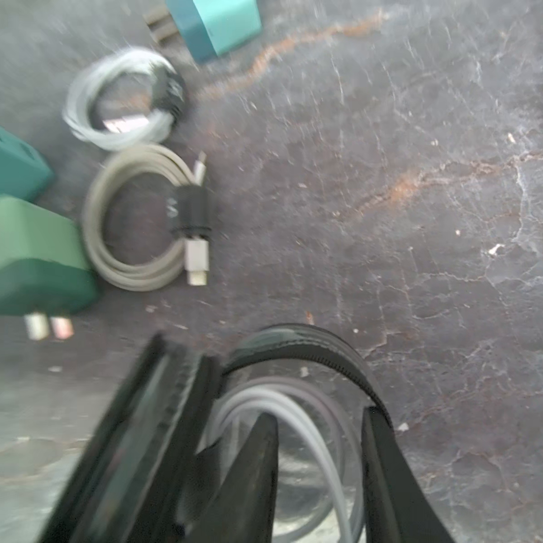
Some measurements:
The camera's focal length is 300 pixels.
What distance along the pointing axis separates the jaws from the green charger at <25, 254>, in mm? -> 55 mm
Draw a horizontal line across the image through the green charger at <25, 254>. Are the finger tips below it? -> yes
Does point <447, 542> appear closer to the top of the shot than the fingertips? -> no
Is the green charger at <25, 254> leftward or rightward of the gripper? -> left
